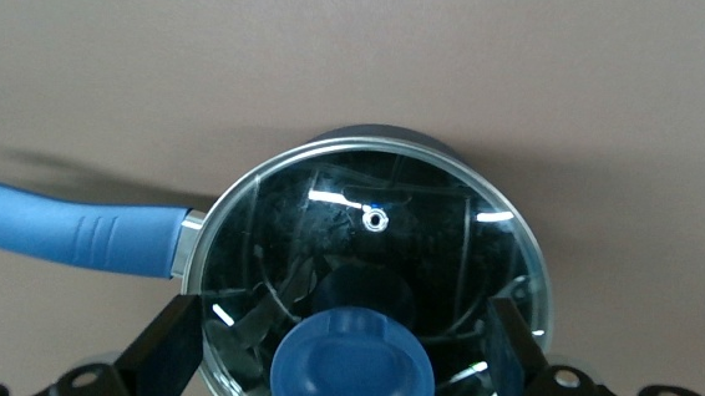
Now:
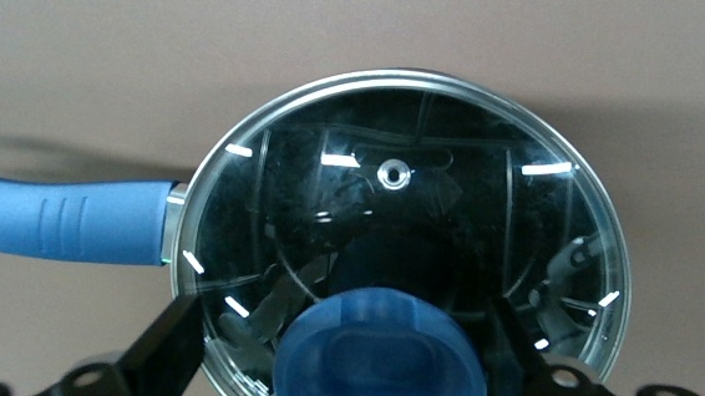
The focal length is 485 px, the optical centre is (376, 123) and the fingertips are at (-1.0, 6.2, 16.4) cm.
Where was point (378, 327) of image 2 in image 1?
[356, 338]
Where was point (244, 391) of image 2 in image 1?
[226, 389]
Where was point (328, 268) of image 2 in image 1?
[309, 289]
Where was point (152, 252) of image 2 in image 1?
[164, 266]
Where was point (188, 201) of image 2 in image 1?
[205, 227]
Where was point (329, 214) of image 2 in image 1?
[321, 247]
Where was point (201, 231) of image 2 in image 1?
[211, 252]
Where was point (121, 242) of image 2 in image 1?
[140, 257]
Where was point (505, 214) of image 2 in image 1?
[460, 256]
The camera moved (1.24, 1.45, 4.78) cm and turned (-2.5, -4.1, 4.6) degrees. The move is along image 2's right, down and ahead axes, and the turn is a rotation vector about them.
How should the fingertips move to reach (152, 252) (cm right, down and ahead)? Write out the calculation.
Same point in image 1: (164, 266)
Lens distortion: small
With the camera's turn undone = (164, 266) rotated by (2.5, 4.1, -4.6) degrees = (217, 254)
Disparity in x = 217 - 152 = 65 px
Pixels from centre = 217 - 376 = -159 px
Depth = (focal length × move right - pixels from centre × move ahead) / disparity = (485 × 1.24 - (-159) × 4.78) / 65 = (601.4 - (-760.02)) / 65 = 1361.42 / 65 = 20.9 cm
Right of the camera = (x - centre x) × depth / focal length = (152 - 376) × 20.9 / 485 = -9.7 cm
Down from the camera = (y - centre y) × depth / focal length = (252 - 123) × 20.9 / 485 = 5.6 cm
Offset = (right, down, depth) - fingertips = (-9.7, 5.6, 20.9) - (-1.0, 6.2, 16.4) = (-8.7, -0.6, 4.5) cm
Between the fingers? no
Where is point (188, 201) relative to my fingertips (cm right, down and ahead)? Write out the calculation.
Same point in image 1: (205, 227)
Lens distortion: small
With the camera's turn undone = (205, 227) rotated by (2.5, 4.1, -4.6) degrees = (252, 215)
Disparity in x = 252 - 188 = 64 px
Pixels from centre = 252 - 376 = -124 px
Depth = (focal length × move right - pixels from centre × move ahead) / disparity = (485 × 1.24 - (-124) × 4.78) / 64 = (601.4 - (-592.72)) / 64 = 1194.12 / 64 = 18.7 cm
Right of the camera = (x - centre x) × depth / focal length = (188 - 376) × 18.7 / 485 = -7.2 cm
Down from the camera = (y - centre y) × depth / focal length = (201 - 123) × 18.7 / 485 = 3.0 cm
Offset = (right, down, depth) - fingertips = (-7.2, 3.0, 18.7) - (-1.0, 6.2, 16.4) = (-6.2, -3.2, 2.3) cm
Between the fingers? no
